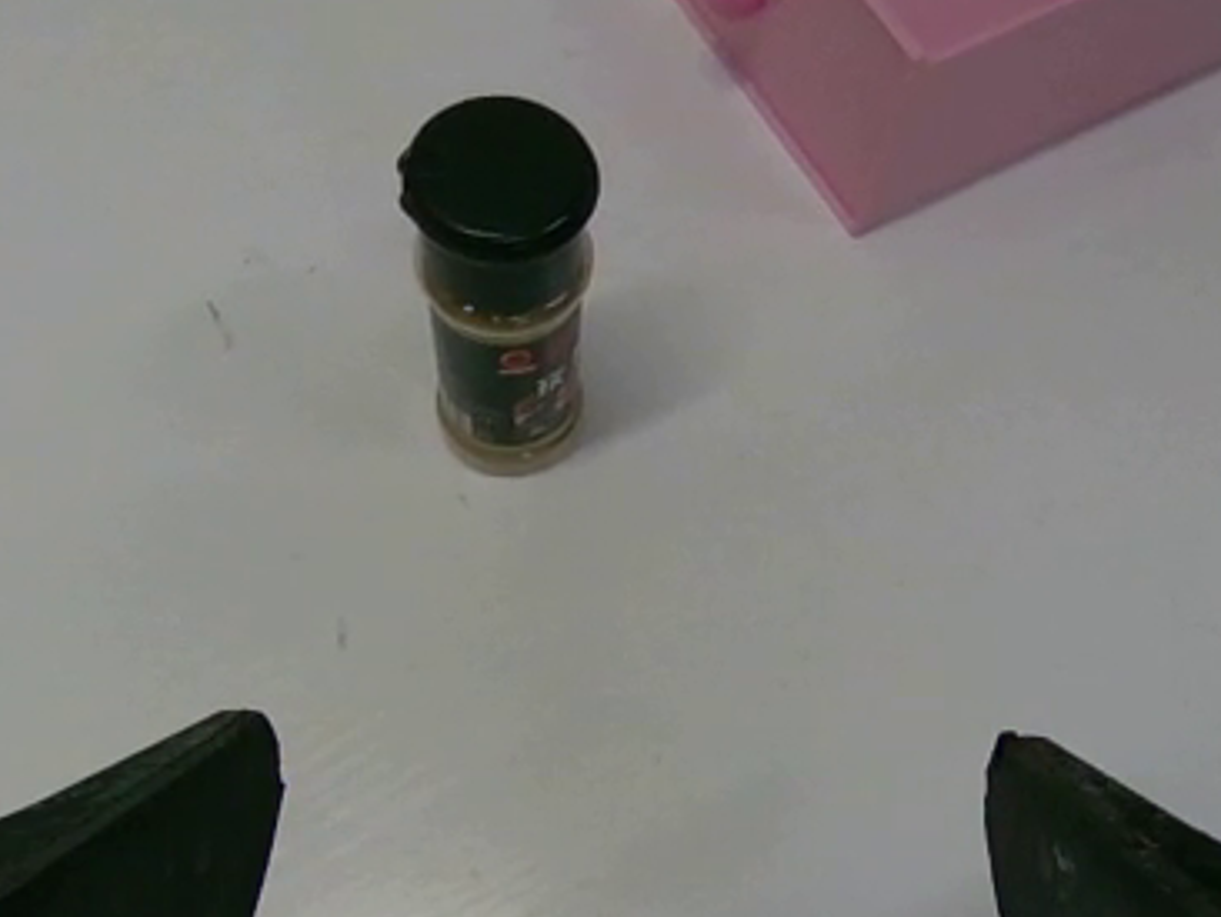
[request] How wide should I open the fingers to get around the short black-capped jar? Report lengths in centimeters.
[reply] about 3.5 cm
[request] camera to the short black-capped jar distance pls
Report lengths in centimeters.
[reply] about 26.8 cm
